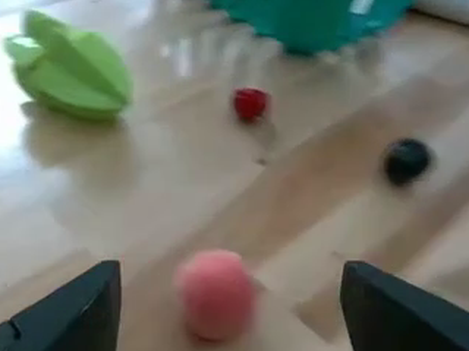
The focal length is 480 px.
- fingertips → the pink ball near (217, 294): 0.06 m
